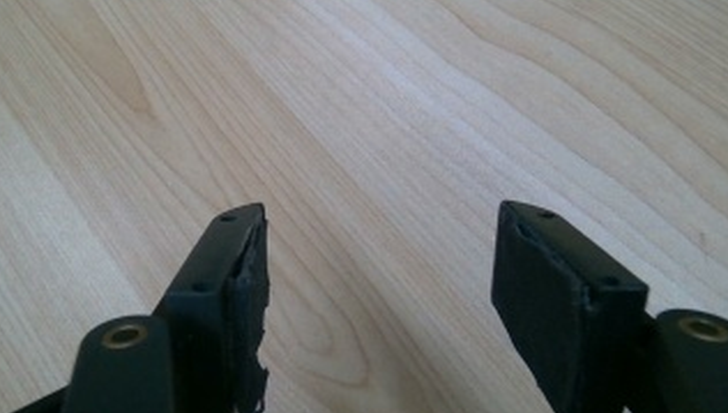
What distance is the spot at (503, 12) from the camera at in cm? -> Approximately 18.4 cm.
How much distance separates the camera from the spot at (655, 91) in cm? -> 17.1 cm from the camera.
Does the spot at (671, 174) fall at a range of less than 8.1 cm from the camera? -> no
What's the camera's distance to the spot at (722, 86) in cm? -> I'd estimate 17.1 cm.
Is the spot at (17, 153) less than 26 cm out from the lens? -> yes
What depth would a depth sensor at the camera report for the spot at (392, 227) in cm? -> 15.9 cm, roughly.
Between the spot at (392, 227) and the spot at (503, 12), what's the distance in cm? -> roughly 9.1 cm
